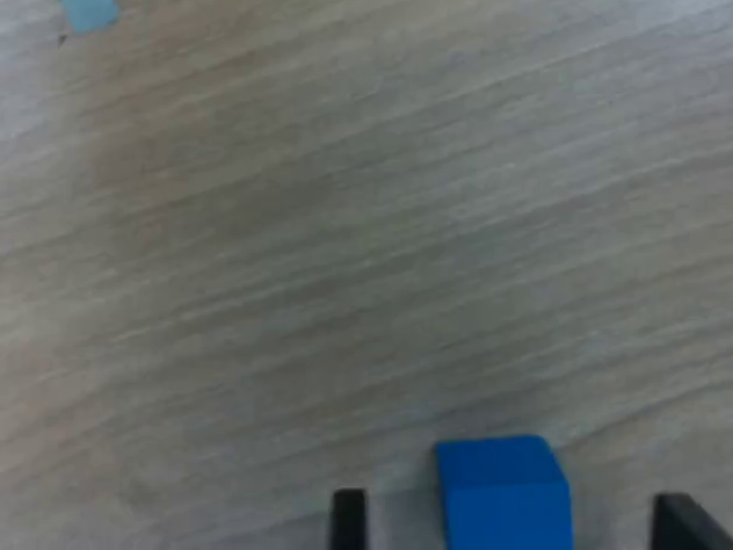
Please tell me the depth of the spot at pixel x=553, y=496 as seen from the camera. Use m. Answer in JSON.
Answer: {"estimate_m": 0.146}
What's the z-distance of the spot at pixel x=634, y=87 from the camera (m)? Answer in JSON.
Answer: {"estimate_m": 0.158}
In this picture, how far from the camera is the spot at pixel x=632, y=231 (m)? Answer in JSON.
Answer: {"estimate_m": 0.163}
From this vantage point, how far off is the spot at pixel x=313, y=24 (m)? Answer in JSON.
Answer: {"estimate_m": 0.156}
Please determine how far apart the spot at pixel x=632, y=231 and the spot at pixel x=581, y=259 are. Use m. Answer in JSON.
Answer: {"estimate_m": 0.013}
